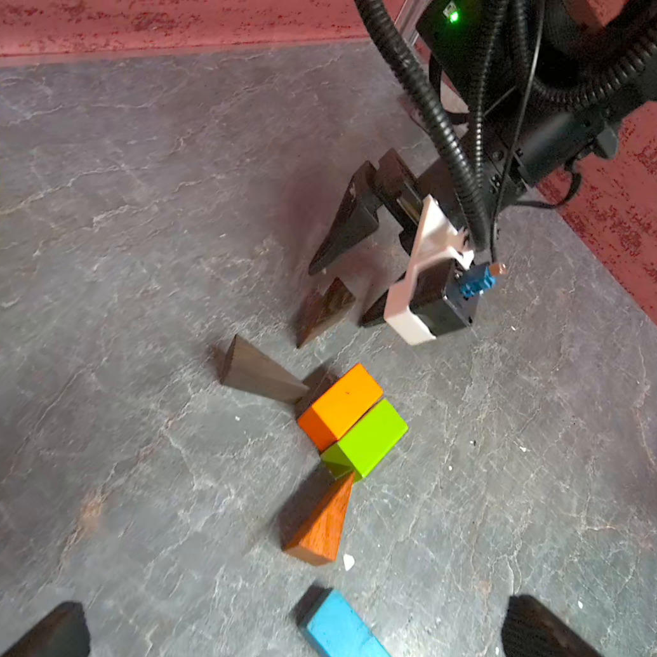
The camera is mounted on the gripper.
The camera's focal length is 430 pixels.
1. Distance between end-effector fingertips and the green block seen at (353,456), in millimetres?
208
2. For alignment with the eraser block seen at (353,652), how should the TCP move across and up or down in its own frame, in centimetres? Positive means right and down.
+3.5, +16.7
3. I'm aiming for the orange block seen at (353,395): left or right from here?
right
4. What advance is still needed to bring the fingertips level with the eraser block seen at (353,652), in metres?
0.099
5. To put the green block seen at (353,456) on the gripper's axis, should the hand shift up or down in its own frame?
down
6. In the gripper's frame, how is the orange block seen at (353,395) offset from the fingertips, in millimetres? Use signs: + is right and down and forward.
+43, +68, +219
